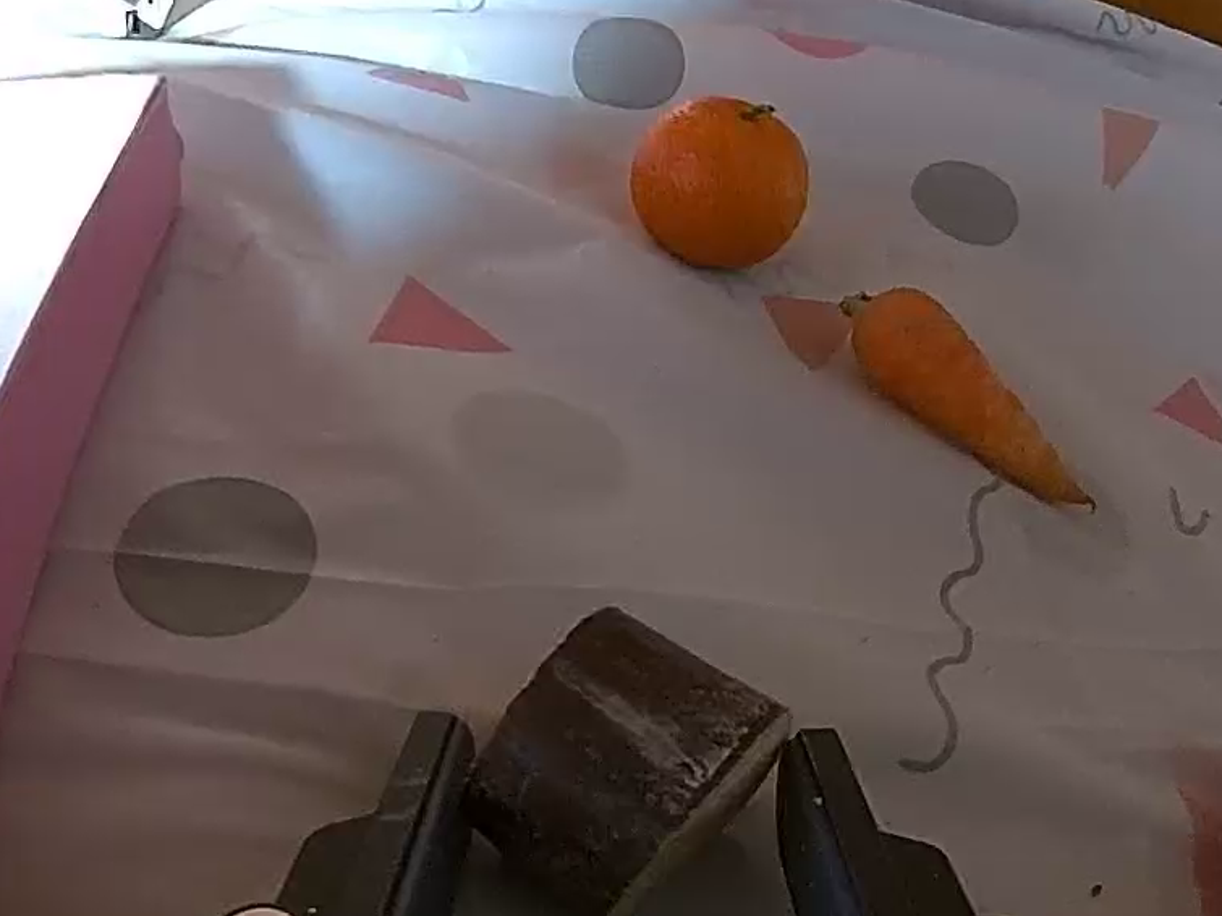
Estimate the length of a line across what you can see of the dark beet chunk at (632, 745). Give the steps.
Physical size ≈ 3.1 cm
Endpoints: (525, 880), (702, 659)
Size in the image = √((702 - 525)² + (880 - 659)²) = 283 px
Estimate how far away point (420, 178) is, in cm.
20.7
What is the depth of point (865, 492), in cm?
17.0
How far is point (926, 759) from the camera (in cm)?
13.3
